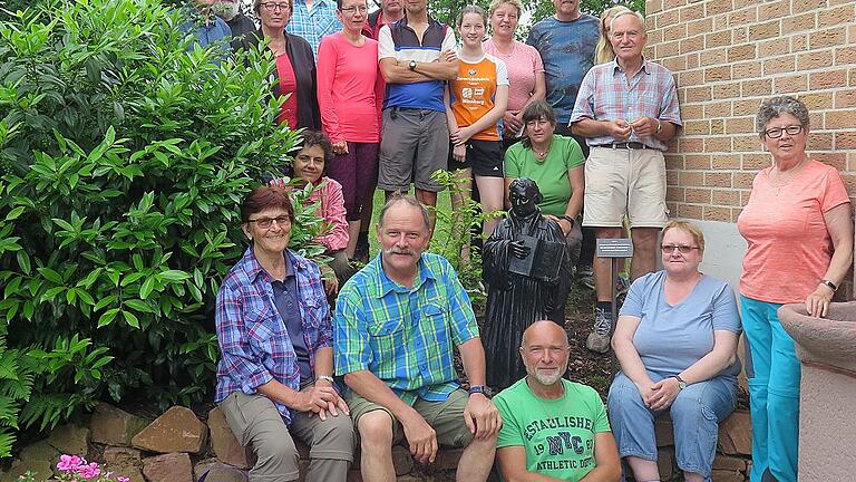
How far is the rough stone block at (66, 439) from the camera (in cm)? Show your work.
Edges: (47, 439), (89, 439)
Actual size ≈ 20.1 cm
Apparent size = 89 - 47 = 42 px
Focal length ≈ 900 px
Depth = focal length × actual size / apparent size = 900 × 20.1 / 42 = 430.7 cm
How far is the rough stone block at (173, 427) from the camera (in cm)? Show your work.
Edges: (132, 437), (205, 438)
Actual size ≈ 35.2 cm
Apparent size = √((205 - 132)² + (438 - 437)²) = 73 px
Depth = focal length × actual size / apparent size = 900 × 35.2 / 73 = 434.0 cm
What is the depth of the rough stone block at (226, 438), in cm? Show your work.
Edges: (209, 411), (247, 469)
Actual size ≈ 33.1 cm
Apparent size = √((247 - 209)² + (469 - 411)²) = 69 px
Depth = focal length × actual size / apparent size = 900 × 33.1 / 69 = 431.7 cm
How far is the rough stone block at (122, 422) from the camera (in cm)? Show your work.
Edges: (92, 412), (139, 431)
Actual size ≈ 24.7 cm
Apparent size = √((139 - 92)² + (431 - 412)²) = 51 px
Depth = focal length × actual size / apparent size = 900 × 24.7 / 51 = 435.9 cm
